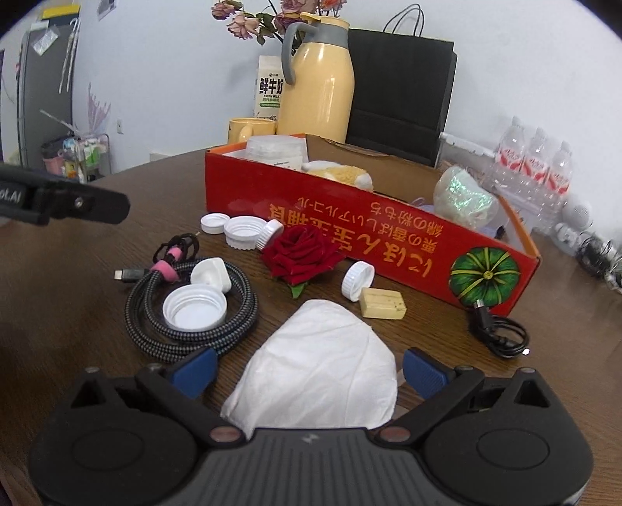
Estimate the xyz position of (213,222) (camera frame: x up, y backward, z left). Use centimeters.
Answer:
(5.9, -27.3, 9.7)

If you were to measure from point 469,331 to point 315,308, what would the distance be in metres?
0.14

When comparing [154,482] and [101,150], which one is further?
[101,150]

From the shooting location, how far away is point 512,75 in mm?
395

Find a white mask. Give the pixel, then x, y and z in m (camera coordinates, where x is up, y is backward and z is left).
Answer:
(323,370), at (-0.039, -0.122, -0.005)

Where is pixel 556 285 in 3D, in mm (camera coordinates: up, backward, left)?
(-7, -304, -351)

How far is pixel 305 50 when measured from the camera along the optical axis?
402 millimetres

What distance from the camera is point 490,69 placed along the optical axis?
41.8 cm

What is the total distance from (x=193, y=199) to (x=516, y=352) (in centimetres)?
37.7

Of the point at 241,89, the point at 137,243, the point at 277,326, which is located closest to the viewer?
the point at 277,326

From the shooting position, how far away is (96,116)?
4.274 ft

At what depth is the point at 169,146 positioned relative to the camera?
105.3cm

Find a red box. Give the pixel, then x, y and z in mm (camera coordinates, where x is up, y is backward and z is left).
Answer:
(350, 230), at (42, -237, -32)

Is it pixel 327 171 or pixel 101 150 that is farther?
pixel 101 150

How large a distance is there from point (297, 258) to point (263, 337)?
64mm

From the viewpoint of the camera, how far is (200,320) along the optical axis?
0.16 metres

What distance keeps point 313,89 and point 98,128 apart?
181.8cm

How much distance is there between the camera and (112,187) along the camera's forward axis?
35.8 cm

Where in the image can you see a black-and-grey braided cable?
(233, 323)

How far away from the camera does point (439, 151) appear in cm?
48.7
